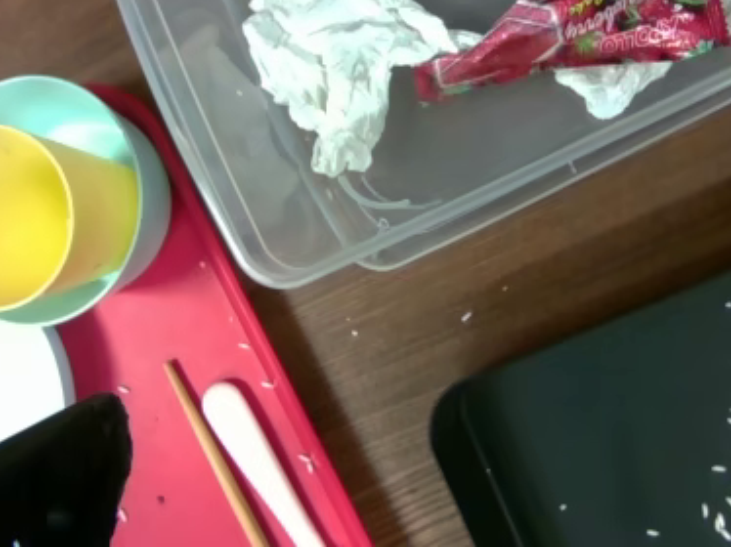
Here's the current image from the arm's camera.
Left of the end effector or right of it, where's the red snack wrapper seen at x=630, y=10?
Right
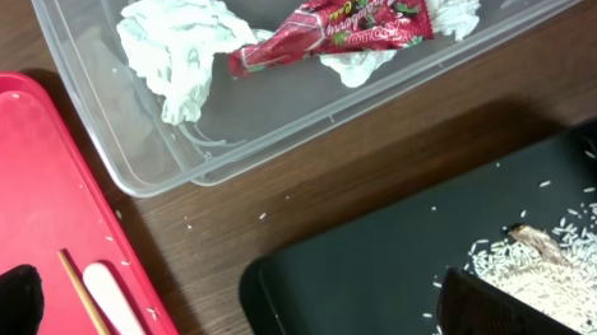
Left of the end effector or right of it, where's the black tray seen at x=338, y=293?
Right
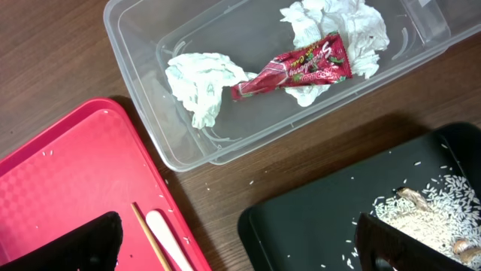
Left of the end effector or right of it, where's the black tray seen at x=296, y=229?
Right
